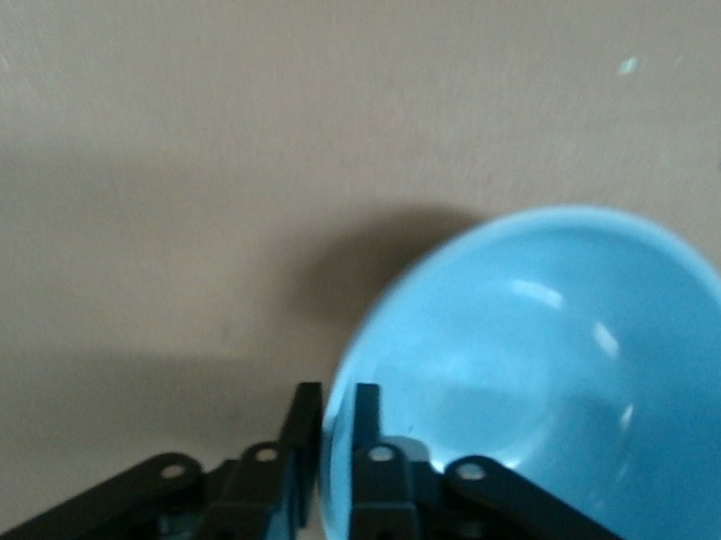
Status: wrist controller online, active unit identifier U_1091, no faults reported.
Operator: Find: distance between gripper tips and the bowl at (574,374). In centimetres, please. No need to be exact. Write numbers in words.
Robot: Nine centimetres.
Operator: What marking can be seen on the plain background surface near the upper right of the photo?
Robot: A small, pale, shiny fleck can be seen there.
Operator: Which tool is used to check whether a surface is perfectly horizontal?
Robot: A spirit level
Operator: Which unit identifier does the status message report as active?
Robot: The active unit identifier is U_1091.
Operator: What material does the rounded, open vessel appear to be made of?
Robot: It appears to be made of glazed ceramic or glossy plastic.
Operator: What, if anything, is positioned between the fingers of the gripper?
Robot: The rim of a blue bowl is between the gripper's fingers.
